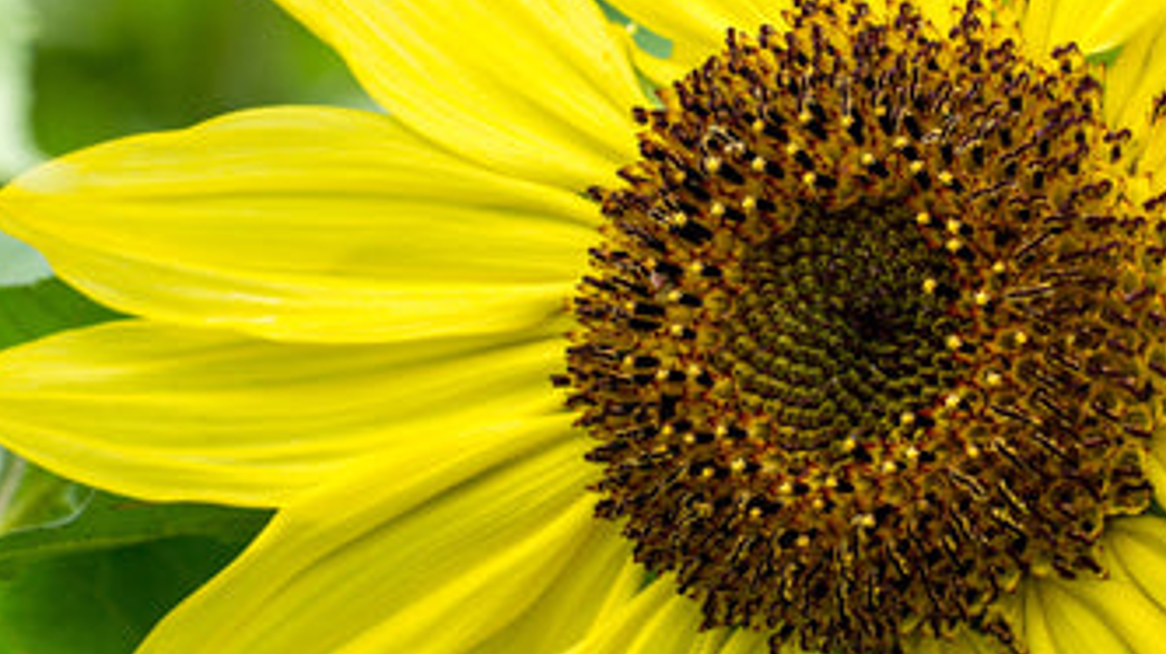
What distance separates the dark brown disc florets from the camera? Reply in plain English.
Answer: Close to 33.3 centimeters.
